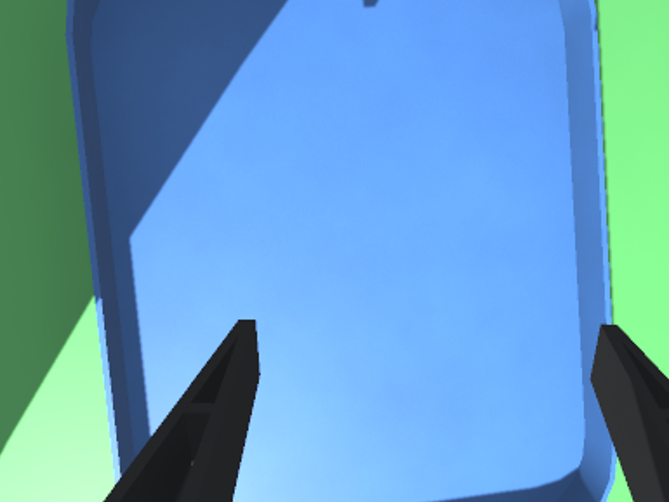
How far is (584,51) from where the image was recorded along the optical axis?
10.40 inches

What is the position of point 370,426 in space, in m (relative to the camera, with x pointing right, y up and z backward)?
(0.015, -0.070, -0.286)

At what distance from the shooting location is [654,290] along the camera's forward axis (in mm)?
296

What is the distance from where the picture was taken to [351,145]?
27.7 centimetres

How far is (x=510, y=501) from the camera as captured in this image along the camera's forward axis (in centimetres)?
29.4

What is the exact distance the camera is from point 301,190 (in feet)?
0.91

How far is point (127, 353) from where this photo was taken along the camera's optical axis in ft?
0.90

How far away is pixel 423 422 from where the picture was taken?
0.944ft

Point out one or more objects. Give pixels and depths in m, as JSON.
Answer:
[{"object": "tray", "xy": [355, 226], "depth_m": 0.279}]

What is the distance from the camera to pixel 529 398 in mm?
291

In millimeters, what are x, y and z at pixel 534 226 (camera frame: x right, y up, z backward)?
(81, 10, -286)
